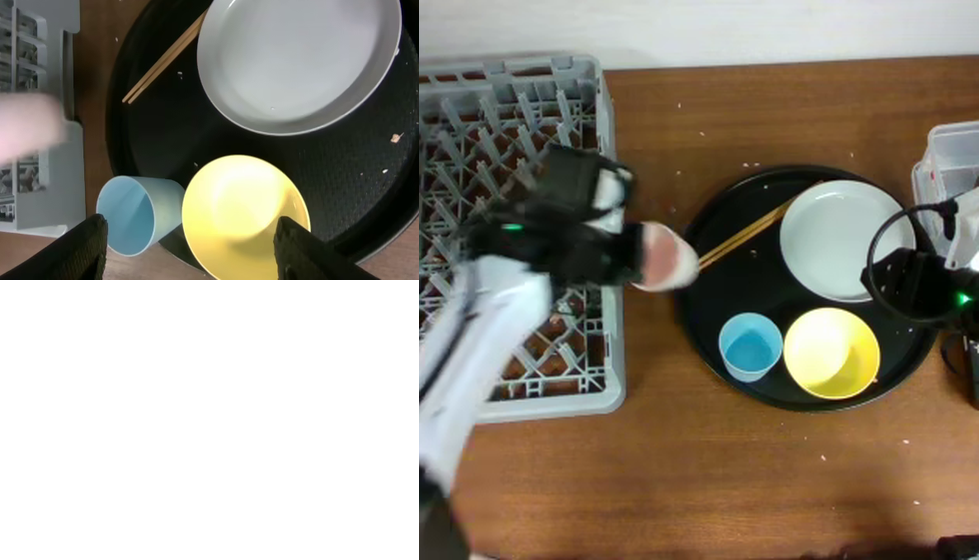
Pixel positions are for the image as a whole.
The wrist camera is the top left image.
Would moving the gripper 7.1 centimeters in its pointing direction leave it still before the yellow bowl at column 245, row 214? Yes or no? yes
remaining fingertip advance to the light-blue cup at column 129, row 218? 15.7 centimeters
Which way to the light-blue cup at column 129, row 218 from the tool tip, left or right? left
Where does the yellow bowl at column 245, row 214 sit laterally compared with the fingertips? right by 5.9 centimeters
